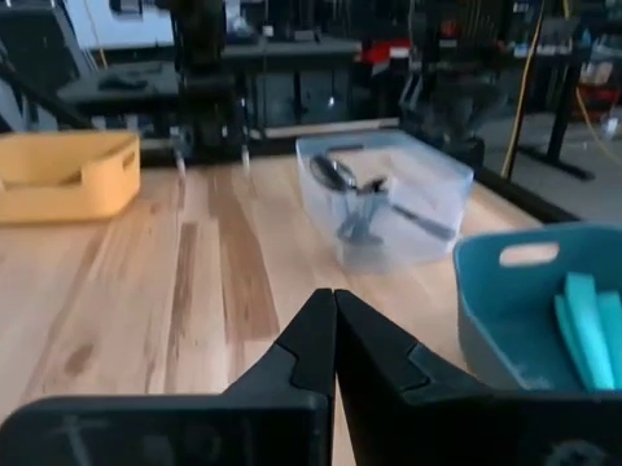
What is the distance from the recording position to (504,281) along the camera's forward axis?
0.313 metres

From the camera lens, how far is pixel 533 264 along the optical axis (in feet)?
1.033

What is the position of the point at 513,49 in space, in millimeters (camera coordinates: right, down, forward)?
(1126, -1021, 2356)

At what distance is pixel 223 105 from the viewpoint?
681 mm

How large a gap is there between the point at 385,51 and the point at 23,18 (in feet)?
6.021

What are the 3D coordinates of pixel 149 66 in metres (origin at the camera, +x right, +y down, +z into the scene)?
(-0.528, -0.544, 1.349)

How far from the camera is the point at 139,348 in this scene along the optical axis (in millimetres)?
318

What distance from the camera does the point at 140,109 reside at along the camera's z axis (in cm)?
103.4

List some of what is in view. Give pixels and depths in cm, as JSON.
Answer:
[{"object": "table", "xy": [252, 278], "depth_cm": 40.2}]

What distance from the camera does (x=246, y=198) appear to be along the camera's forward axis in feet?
1.882

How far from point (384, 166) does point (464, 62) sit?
1.920 meters

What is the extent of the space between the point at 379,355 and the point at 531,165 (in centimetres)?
355.9

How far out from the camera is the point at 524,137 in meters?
3.534

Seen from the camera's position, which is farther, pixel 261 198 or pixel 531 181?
pixel 531 181

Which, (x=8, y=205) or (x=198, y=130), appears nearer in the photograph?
(x=8, y=205)

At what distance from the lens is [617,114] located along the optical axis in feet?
13.448

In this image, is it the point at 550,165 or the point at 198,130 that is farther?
the point at 550,165

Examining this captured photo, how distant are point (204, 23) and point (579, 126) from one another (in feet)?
13.318
